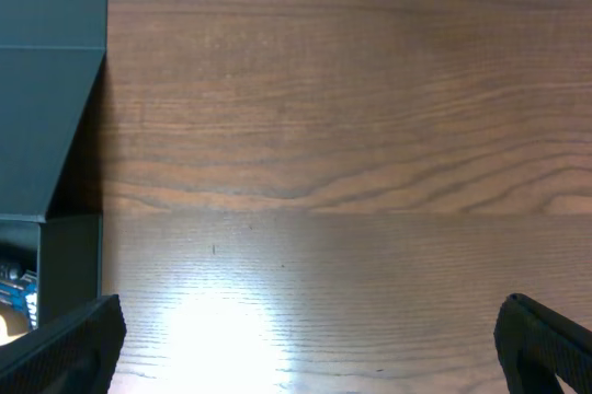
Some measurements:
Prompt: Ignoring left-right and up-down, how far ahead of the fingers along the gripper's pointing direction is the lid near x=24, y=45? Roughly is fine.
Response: 0.32 meters

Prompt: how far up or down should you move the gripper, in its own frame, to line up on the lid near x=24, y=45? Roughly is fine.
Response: Up by 0.06 meters

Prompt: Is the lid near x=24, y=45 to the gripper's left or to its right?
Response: Left

